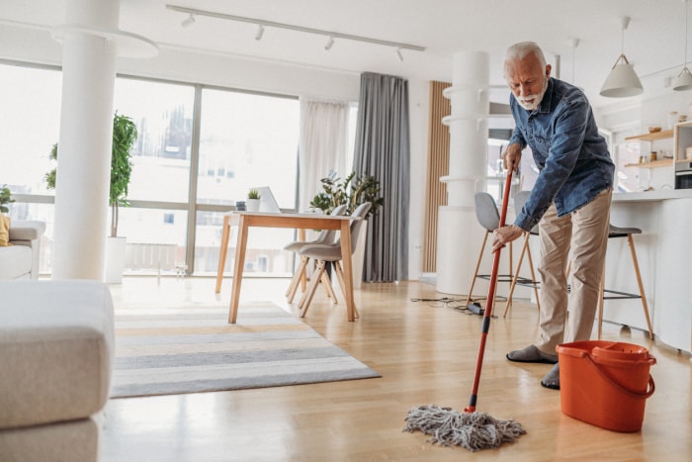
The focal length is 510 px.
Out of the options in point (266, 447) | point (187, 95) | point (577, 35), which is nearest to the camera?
point (266, 447)

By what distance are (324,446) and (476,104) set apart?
4660 mm

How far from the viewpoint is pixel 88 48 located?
13.7ft

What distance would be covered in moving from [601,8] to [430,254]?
347cm

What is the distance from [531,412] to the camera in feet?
5.72

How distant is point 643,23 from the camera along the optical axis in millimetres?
4727

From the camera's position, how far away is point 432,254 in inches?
269

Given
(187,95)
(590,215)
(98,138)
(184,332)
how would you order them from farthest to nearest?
(187,95), (98,138), (184,332), (590,215)

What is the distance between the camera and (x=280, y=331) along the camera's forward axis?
2912mm

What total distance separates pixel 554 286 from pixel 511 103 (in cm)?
87

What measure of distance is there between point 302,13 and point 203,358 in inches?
142

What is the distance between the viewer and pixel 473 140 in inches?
212

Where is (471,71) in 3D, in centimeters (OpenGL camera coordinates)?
(134, 171, -545)

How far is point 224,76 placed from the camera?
609 centimetres

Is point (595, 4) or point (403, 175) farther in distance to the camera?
point (403, 175)

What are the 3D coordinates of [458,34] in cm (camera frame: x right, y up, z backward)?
(114, 199, -514)

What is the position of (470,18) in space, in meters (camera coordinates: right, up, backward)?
(1.16, 1.98, -4.74)

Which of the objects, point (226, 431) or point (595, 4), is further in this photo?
point (595, 4)

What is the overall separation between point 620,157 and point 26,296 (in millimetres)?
8513

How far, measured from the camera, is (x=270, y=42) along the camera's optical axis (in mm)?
5578

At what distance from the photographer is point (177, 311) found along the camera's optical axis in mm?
3523

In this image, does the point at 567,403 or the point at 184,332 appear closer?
the point at 567,403

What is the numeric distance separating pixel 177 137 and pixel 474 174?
351 centimetres
